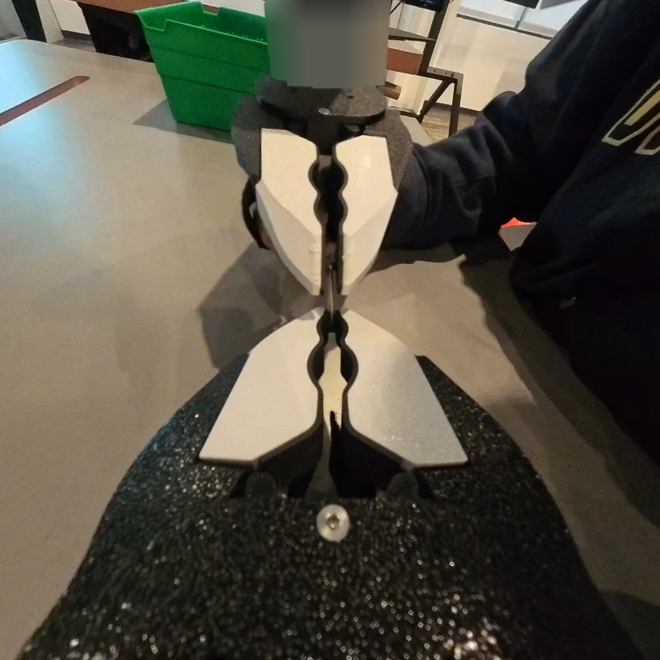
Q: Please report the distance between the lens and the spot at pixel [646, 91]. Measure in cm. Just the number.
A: 18.2
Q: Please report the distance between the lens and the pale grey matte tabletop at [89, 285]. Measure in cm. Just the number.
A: 19.9
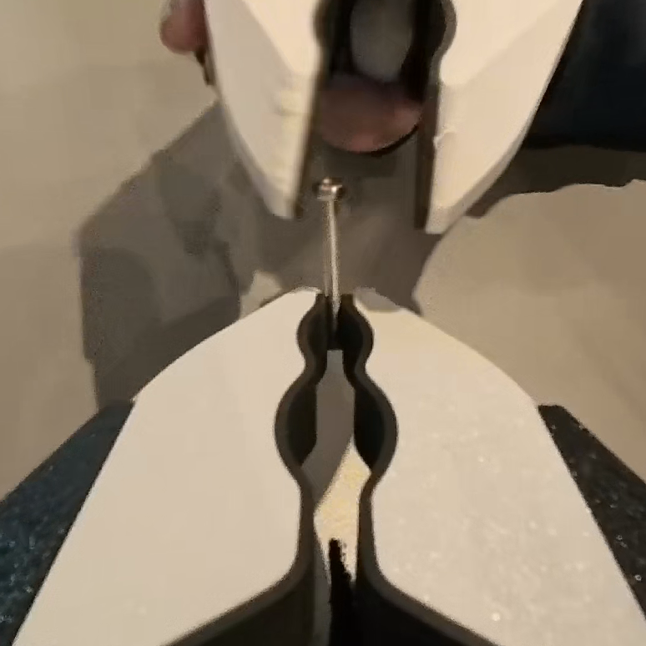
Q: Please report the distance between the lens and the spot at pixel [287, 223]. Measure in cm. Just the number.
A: 22.8
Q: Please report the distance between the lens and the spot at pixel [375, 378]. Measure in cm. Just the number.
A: 10.0
